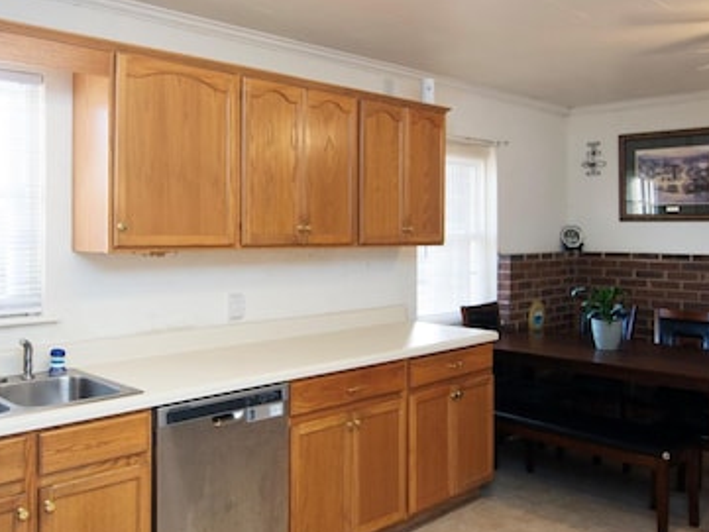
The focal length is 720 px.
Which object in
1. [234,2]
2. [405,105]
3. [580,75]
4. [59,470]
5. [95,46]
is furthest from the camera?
[580,75]

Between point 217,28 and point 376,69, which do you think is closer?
point 217,28

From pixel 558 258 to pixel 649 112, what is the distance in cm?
121

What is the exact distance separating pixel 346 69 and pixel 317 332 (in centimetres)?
145

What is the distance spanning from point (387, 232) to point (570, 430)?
1.35 metres

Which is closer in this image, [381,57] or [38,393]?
[38,393]

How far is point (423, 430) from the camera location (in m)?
3.50

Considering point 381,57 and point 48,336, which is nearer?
point 48,336

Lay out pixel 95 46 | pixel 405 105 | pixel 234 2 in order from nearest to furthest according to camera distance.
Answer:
pixel 95 46, pixel 234 2, pixel 405 105

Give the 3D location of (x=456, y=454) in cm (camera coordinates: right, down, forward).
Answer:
(50, 94, 372)

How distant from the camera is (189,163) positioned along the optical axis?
2.81 metres

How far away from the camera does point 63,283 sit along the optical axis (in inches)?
108

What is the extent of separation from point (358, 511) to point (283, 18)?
2192mm

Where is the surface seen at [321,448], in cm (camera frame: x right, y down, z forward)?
(-14, 75, 298)

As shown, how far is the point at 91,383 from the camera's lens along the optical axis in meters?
2.57

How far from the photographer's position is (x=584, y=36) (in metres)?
3.61

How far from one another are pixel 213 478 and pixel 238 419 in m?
0.22

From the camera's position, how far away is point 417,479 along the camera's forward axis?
3469 millimetres

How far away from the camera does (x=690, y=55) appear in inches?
159

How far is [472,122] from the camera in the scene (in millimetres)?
4837

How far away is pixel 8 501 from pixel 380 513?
67.5 inches

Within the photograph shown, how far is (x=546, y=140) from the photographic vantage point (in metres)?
5.57

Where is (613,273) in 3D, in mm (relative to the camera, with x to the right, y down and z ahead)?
(1914, 53, 5641)
